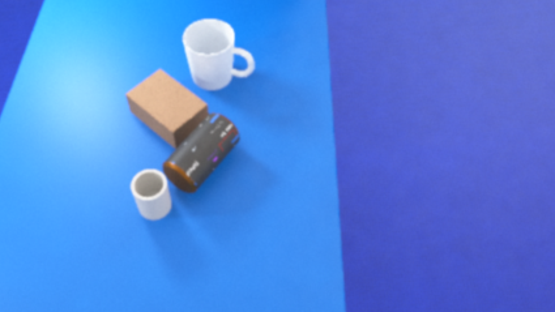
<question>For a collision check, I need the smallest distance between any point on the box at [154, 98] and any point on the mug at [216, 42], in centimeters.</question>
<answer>4 cm</answer>
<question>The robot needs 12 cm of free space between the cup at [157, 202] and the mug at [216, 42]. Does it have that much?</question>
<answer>yes</answer>
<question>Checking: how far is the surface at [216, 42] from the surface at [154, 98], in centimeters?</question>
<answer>16 cm</answer>
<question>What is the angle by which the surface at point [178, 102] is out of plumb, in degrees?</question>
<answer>90°</answer>
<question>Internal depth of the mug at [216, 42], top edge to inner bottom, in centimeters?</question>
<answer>9 cm</answer>
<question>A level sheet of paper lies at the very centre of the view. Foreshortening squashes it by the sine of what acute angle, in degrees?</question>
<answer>57°</answer>
